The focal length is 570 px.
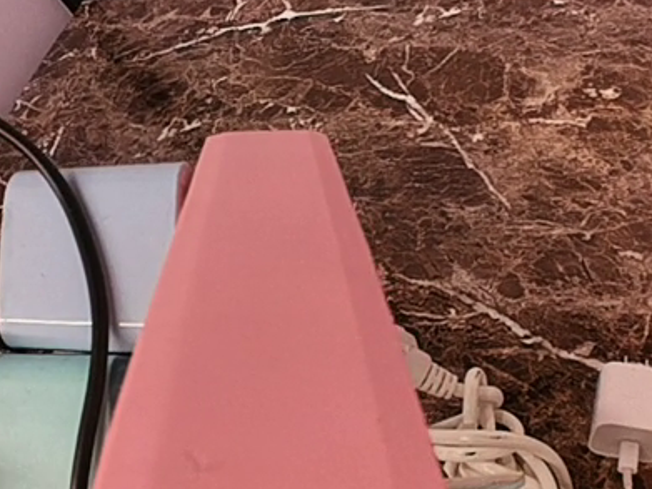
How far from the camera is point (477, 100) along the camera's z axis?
411 mm

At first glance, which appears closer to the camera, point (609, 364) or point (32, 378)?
point (32, 378)

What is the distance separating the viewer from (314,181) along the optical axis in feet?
0.35

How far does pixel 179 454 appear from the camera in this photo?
0.05 meters

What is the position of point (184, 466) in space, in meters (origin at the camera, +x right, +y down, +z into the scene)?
(-0.012, 0.019, 0.046)

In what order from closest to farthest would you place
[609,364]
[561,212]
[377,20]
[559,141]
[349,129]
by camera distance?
[609,364]
[561,212]
[559,141]
[349,129]
[377,20]

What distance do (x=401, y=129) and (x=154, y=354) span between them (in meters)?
0.38

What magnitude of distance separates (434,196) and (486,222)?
1.63 inches

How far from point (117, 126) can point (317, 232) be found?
0.50 metres

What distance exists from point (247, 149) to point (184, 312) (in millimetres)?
60

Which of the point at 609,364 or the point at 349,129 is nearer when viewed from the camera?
the point at 609,364

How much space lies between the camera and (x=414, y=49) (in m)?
0.45

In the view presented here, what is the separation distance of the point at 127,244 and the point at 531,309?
273 millimetres

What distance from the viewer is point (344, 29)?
49.3 cm

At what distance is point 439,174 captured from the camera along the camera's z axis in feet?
1.28

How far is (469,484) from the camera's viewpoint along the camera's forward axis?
260 millimetres

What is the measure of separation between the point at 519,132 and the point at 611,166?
7.0 cm

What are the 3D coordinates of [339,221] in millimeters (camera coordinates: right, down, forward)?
(2, -4, 92)

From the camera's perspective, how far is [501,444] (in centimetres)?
25.3

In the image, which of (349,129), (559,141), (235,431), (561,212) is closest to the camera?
(235,431)

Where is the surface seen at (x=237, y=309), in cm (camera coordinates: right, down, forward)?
(-1.1, 0.8, 6.9)

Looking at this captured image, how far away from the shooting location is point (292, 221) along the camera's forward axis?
0.300 feet

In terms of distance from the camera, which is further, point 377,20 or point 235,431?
point 377,20
